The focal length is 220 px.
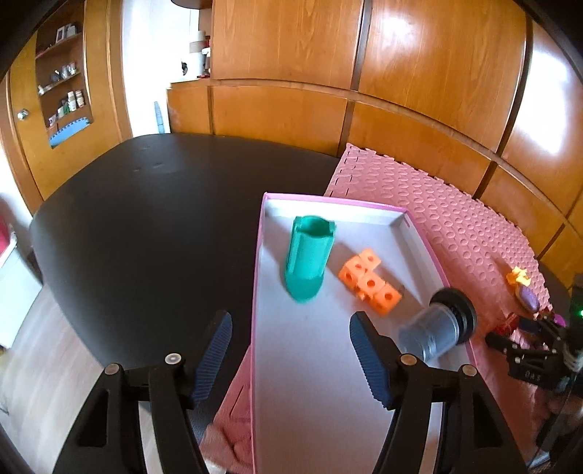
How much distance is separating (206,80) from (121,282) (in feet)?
1.904

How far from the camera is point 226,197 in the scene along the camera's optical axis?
1.112ft

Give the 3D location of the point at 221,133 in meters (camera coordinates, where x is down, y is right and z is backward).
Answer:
(-0.353, -0.202, -0.567)

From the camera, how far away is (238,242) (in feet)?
0.894

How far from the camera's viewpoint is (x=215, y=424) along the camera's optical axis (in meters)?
0.122

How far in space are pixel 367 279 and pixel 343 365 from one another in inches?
3.04

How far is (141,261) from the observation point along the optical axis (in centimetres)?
24.5

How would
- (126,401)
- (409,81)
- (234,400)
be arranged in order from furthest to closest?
(409,81) > (234,400) > (126,401)

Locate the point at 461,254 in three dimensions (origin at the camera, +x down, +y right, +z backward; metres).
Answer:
(-0.001, 0.262, -0.270)

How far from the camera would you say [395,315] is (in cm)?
19.2

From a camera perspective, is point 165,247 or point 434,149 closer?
point 165,247

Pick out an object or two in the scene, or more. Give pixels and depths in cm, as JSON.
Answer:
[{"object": "teal plastic tube", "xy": [308, 255], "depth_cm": 18.0}]

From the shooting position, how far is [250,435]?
120mm

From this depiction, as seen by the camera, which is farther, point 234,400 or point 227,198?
point 227,198

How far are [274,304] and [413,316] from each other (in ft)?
0.446

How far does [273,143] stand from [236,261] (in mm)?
387

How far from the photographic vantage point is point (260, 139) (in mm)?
545

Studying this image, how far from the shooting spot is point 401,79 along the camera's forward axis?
0.318m
